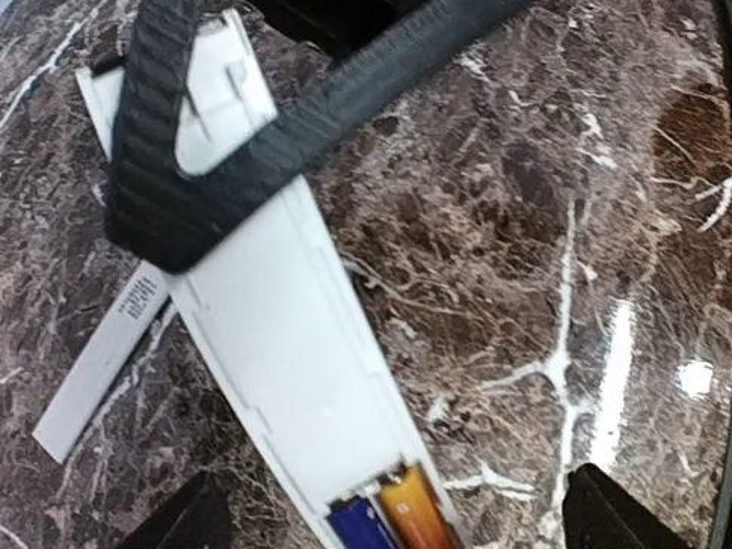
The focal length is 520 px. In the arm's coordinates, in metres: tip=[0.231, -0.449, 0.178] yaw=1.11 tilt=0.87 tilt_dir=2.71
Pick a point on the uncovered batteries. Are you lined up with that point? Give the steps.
Uncovered batteries: at (423, 533)
Spot straight below the gripper: (399, 496)
Error right in the image ≈ 0.005 m
Error up in the image ≈ -0.010 m
Image right, in the arm's axes = (cos(yaw), sin(yaw)) = (cos(1.11), sin(1.11)) = (0.445, 0.896)
Image up, in the arm's axes = (-sin(yaw), cos(yaw)) = (-0.896, 0.445)
Move = error right * image right + error up * image up = 0.005 * (0.445, 0.896) + (-0.010) * (-0.896, 0.445) = (0.011, 0.000) m
Goal = tip + move = (0.231, -0.449) + (0.011, 0.000) = (0.242, -0.449) m
Length of the move = sqrt(0.011^2 + 0.000^2) = 0.011 m
Lined up (within 0.02 m)? 0.011 < 0.02, so yes
